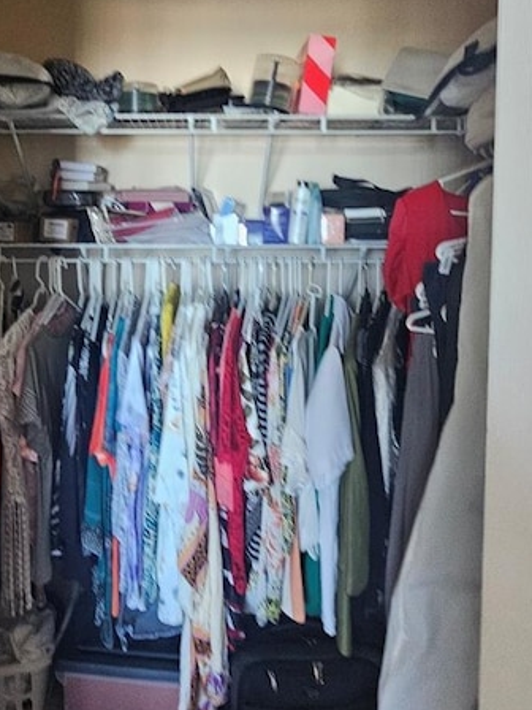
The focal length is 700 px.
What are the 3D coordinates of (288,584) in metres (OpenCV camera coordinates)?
(0.05, 0.56, 1.88)

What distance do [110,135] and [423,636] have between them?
1625 mm

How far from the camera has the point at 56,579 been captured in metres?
2.18

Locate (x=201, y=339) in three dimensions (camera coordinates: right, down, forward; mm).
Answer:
(-171, -45, 1832)

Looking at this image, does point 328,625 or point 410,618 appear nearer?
point 410,618

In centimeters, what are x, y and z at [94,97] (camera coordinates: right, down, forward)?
(-48, -73, 185)

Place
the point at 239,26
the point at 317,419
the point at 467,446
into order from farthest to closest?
1. the point at 239,26
2. the point at 317,419
3. the point at 467,446

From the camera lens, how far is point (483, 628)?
0.76 meters

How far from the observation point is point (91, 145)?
2.16 m

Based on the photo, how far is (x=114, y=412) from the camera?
71.4 inches

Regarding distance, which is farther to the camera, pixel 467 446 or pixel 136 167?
pixel 136 167

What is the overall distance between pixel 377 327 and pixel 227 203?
60 cm

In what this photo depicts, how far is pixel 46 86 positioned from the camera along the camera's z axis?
179 cm

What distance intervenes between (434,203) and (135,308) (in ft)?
2.91

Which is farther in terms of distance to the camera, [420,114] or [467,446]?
[420,114]

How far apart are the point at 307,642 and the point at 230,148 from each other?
4.74 feet

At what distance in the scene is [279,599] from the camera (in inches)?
74.7

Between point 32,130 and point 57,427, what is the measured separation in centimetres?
86

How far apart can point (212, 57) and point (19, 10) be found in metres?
0.65

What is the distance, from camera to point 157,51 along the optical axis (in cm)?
214

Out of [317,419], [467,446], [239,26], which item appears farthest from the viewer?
[239,26]

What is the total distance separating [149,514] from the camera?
1.86 m

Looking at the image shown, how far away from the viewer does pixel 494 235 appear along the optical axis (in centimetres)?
68
